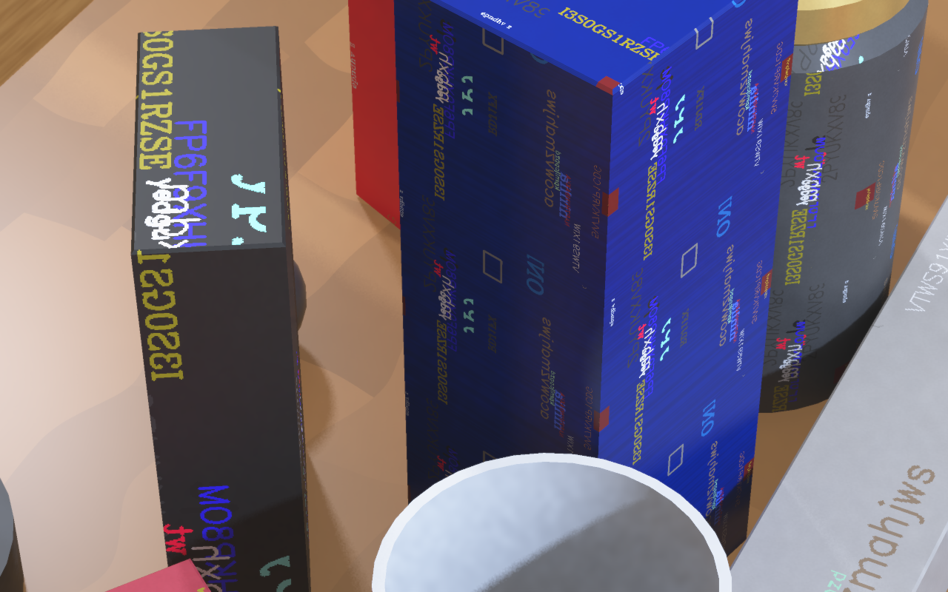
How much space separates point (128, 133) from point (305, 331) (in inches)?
4.59

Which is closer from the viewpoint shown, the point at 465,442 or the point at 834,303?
the point at 465,442

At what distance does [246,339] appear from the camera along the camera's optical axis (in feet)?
2.097

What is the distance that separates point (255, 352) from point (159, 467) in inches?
1.80

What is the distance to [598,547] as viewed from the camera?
0.673 m

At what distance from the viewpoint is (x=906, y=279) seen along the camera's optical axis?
2.572 feet

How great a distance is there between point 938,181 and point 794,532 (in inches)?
8.10

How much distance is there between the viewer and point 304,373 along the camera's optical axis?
810 millimetres

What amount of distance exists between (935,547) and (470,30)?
0.202 meters

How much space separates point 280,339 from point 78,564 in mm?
145

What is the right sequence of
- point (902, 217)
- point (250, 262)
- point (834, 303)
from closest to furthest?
point (250, 262), point (834, 303), point (902, 217)

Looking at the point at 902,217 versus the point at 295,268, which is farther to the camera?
the point at 902,217

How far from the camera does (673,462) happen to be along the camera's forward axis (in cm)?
69.6

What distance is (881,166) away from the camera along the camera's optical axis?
741 millimetres

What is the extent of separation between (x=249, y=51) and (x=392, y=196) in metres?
0.182

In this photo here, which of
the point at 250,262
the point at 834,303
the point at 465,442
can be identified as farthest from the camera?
the point at 834,303

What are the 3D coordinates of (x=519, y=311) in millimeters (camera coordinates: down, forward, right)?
(4, 650, 11)

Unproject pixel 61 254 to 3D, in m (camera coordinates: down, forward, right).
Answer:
(-0.013, 0.850, -0.131)

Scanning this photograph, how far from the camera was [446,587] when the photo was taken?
0.673 metres

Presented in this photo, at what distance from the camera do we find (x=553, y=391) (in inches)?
25.91

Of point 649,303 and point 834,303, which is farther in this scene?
point 834,303

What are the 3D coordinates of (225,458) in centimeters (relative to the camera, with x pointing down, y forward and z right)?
(4.0, 66.6, -6.2)

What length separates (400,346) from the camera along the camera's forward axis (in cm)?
81.8
